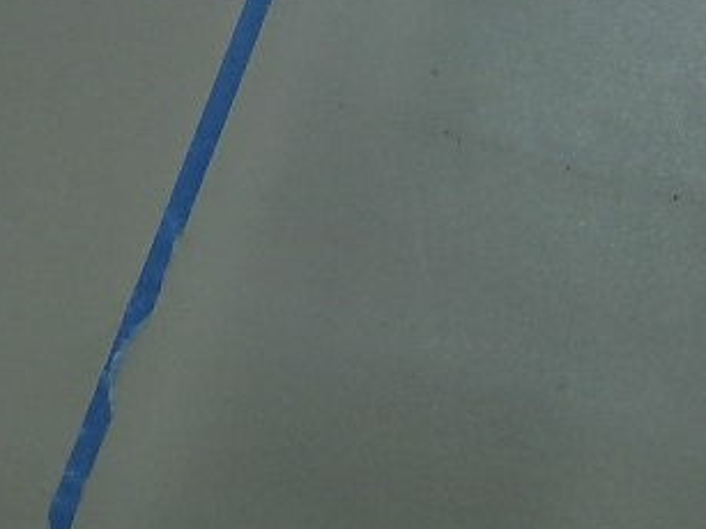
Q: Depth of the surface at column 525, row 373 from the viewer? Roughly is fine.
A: Seen from the camera, the surface at column 525, row 373 lies at a depth of 15 inches.
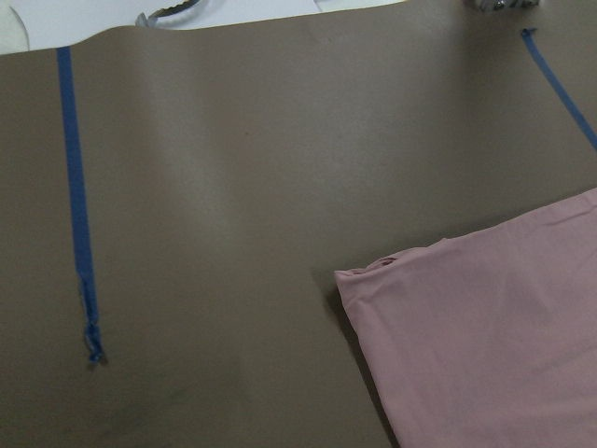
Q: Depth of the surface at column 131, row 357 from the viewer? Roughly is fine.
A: Seen from the camera, the surface at column 131, row 357 lies at a depth of 10 inches.
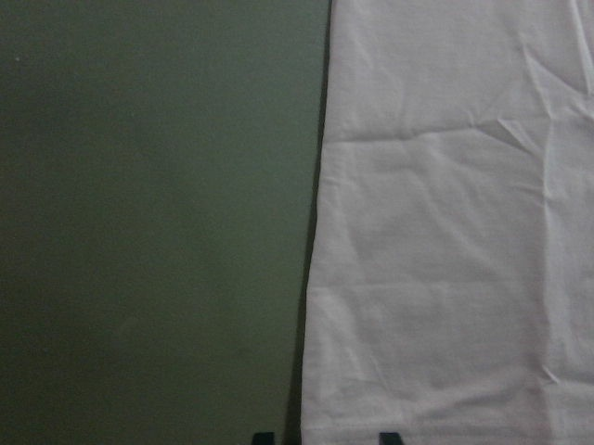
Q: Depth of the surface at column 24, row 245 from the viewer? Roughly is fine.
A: Seen from the camera, the surface at column 24, row 245 lies at a depth of 6 inches.
